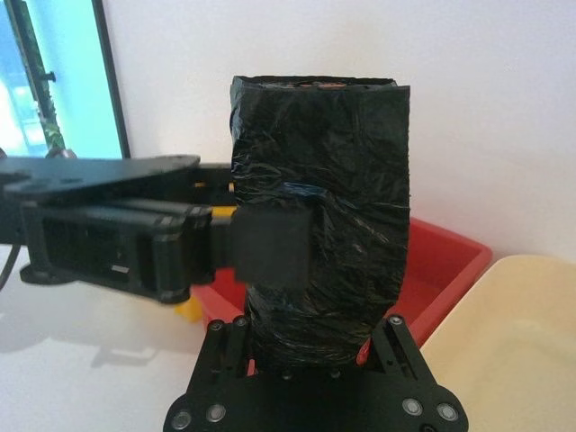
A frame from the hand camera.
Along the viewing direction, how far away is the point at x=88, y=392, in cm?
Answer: 28.6
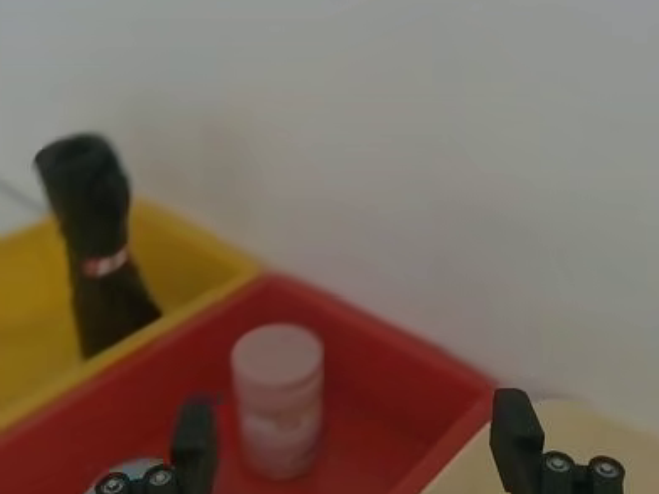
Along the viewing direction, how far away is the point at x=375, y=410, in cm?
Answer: 41.5
